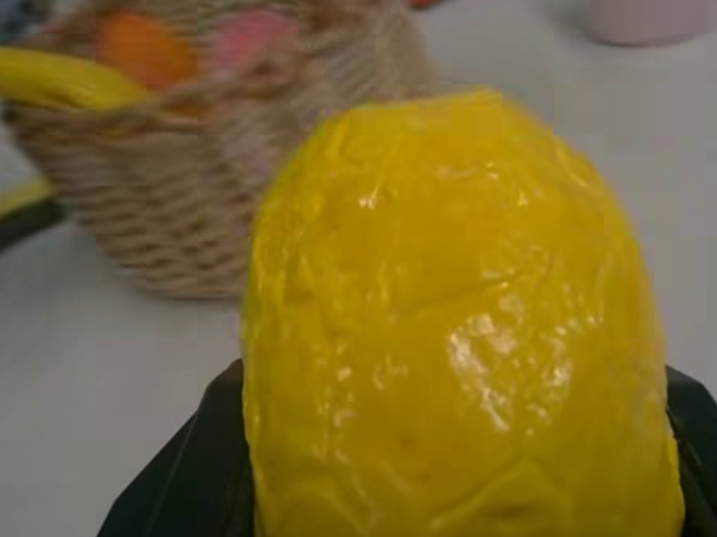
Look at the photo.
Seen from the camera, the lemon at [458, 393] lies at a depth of 5.4 cm.
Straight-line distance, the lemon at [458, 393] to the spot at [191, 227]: 21.9 cm.
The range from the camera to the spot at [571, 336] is 5.6 cm.
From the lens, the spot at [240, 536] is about 6.0 cm away.
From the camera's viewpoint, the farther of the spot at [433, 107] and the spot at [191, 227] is the spot at [191, 227].
